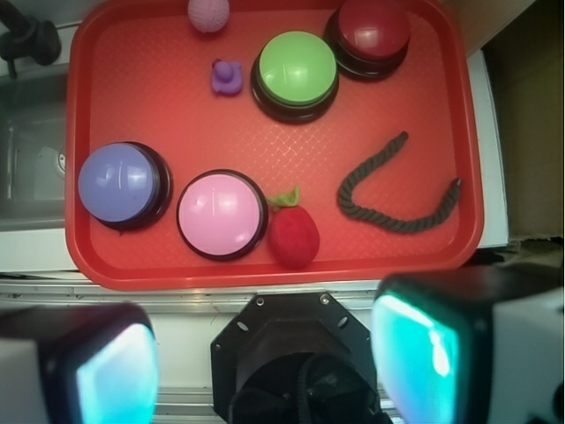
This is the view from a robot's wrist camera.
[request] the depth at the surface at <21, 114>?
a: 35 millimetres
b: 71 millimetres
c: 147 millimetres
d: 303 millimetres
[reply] d
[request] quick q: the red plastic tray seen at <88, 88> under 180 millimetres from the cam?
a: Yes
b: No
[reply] b
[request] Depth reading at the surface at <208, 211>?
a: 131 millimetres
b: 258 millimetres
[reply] b
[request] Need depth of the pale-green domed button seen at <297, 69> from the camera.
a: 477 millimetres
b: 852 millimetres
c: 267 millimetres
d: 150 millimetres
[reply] c
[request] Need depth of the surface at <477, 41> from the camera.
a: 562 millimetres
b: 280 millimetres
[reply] b
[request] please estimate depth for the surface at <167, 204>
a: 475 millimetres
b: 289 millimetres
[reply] b
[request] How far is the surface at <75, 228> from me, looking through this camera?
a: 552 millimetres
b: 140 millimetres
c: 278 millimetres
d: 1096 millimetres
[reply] c
